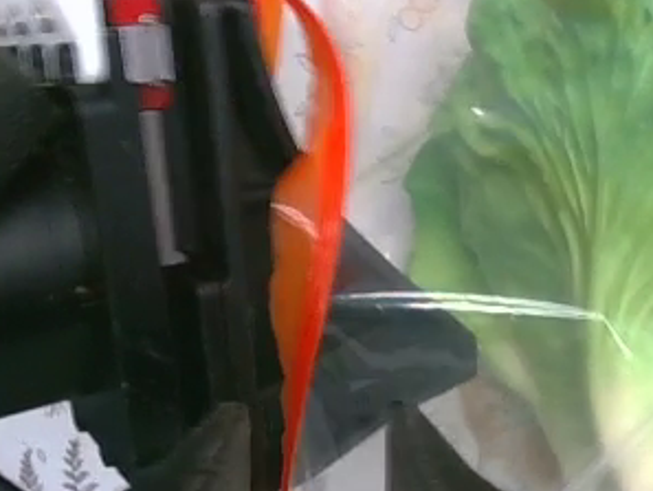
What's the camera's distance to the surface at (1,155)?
Its depth is about 146 millimeters.
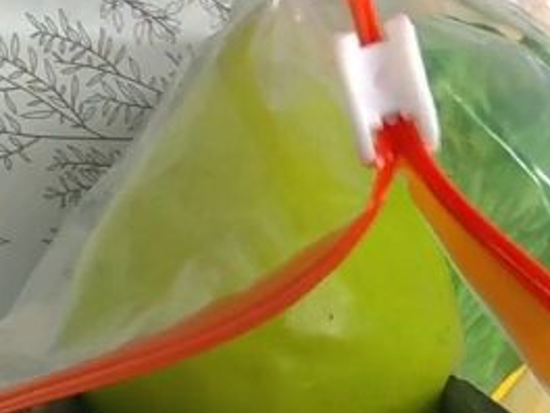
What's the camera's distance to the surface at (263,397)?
Its depth is about 118 millimeters.
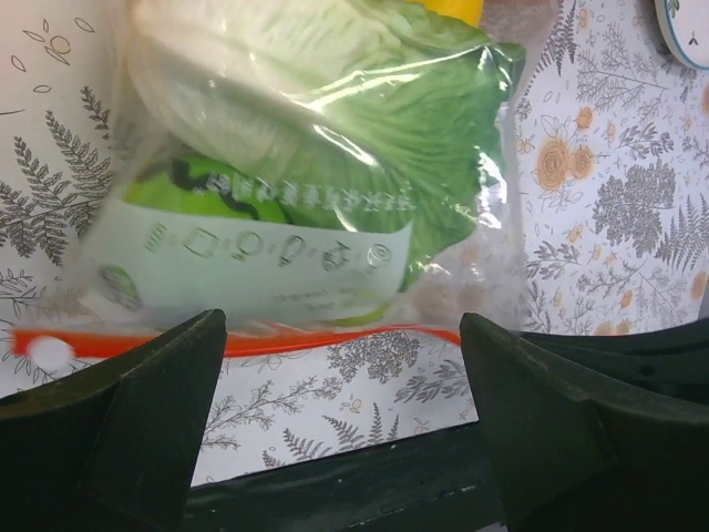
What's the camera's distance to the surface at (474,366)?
Its depth is about 134 millimeters.
